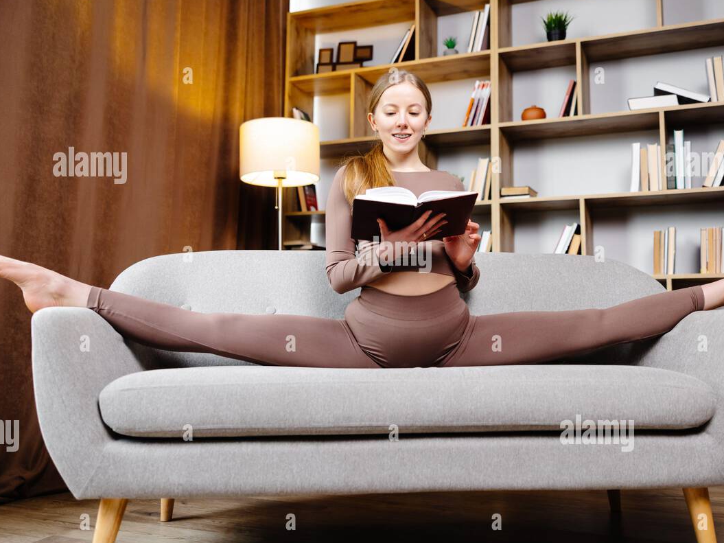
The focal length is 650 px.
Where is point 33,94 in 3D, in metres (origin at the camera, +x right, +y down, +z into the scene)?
(-1.08, -0.58, 2.21)

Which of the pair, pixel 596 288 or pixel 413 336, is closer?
pixel 413 336

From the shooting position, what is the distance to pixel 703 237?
2.83 metres

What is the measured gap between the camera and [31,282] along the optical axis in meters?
1.37

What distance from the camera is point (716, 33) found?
292cm

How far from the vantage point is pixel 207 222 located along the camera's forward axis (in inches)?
121

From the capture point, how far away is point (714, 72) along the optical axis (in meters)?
2.87

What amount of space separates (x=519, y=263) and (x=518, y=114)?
6.05 feet

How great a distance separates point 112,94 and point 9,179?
24.0 inches

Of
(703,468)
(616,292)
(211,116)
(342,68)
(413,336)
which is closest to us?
(703,468)

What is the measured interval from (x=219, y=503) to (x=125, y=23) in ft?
6.20

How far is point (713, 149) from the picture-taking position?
298 centimetres

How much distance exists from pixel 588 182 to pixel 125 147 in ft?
7.17

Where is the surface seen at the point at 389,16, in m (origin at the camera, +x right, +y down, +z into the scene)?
(0.16, -1.44, 3.69)

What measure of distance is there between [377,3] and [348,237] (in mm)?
2399

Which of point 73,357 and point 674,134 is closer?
point 73,357

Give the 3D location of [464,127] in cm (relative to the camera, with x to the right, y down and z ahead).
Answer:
(52, -72, 324)

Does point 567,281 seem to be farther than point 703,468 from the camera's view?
Yes

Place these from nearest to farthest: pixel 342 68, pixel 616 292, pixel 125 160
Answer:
1. pixel 616 292
2. pixel 125 160
3. pixel 342 68

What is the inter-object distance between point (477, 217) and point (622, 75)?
100 centimetres

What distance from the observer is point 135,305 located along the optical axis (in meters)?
1.39

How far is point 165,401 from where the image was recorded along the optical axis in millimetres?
1222

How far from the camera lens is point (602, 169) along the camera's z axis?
3237mm
